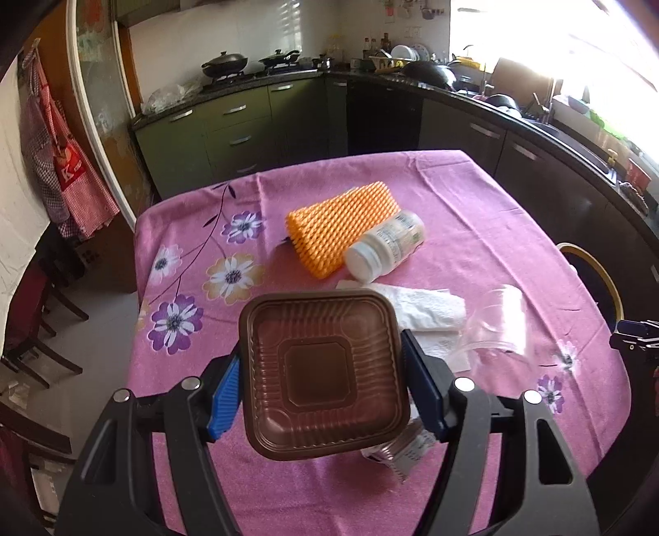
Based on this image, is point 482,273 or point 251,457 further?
point 482,273

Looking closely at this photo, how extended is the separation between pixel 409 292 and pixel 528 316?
14.4 centimetres

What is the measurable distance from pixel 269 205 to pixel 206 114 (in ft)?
4.42

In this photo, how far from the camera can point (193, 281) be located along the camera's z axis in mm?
264

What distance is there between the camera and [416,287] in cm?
24.3

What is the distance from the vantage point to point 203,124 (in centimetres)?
120.9

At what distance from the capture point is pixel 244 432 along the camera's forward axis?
0.16m

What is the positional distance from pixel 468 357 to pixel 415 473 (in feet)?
0.36

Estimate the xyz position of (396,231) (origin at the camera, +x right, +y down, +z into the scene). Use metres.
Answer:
(0.067, -0.038, 0.234)

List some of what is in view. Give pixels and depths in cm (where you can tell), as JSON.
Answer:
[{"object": "pink tablecloth", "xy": [474, 231], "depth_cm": 29.6}, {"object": "orange foam net", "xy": [338, 231]}, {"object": "clear plastic cup", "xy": [503, 322]}, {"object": "small wrapper", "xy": [396, 454], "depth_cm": 12.4}, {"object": "brown plastic tray", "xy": [323, 371], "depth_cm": 10.0}, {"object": "white bottle", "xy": [383, 248], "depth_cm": 22.5}]

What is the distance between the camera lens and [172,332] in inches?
8.71

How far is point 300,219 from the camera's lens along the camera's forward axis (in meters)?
0.24

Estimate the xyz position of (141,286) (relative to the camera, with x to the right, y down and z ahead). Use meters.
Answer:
(-0.251, 0.021, 0.277)

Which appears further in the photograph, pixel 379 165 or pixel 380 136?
pixel 380 136

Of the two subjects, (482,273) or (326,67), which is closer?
(482,273)

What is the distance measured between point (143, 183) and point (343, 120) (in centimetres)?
128.3

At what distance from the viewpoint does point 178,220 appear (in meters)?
0.34

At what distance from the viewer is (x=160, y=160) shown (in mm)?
1210
